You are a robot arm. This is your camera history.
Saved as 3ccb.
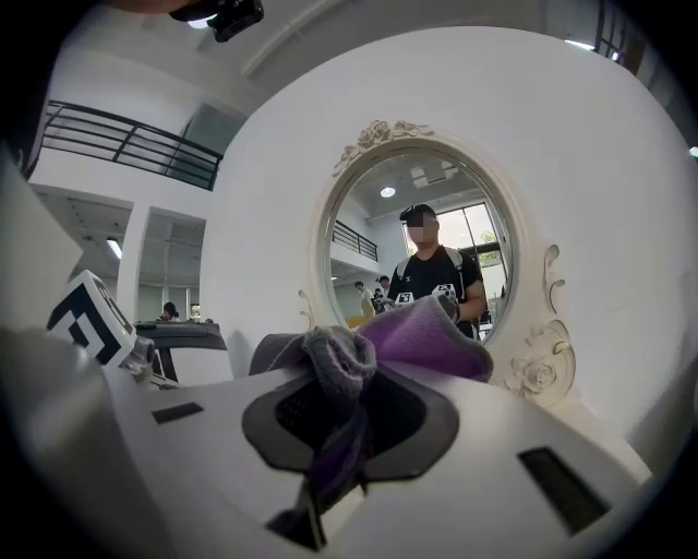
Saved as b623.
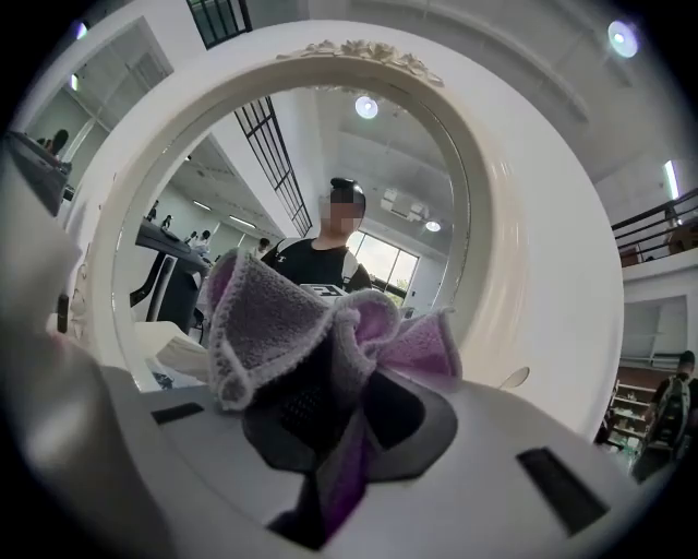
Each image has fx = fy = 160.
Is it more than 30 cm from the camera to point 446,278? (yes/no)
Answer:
No.
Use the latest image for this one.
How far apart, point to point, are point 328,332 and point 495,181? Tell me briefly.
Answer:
A straight line from point 328,332 to point 495,181 would be 18.2 cm long.
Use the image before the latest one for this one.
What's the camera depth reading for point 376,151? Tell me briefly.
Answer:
The range from the camera to point 376,151 is 40.1 cm.
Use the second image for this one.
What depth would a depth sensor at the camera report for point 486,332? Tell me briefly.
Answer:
The camera is separated from point 486,332 by 8.4 cm.
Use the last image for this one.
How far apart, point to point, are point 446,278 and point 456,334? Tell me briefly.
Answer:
Straight-line distance, point 446,278 to point 456,334: 6.8 cm.
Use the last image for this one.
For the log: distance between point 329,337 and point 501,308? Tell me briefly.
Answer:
Point 329,337 and point 501,308 sit about 11.1 cm from each other.
